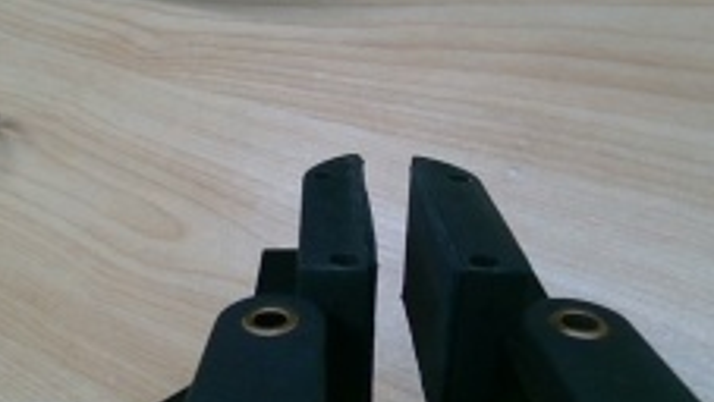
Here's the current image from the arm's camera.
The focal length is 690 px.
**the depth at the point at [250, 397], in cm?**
6.0

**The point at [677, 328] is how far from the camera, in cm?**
14.1

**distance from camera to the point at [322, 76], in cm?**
20.4

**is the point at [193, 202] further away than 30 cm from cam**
no

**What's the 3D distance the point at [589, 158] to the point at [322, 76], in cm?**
8.0

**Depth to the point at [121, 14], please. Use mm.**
245

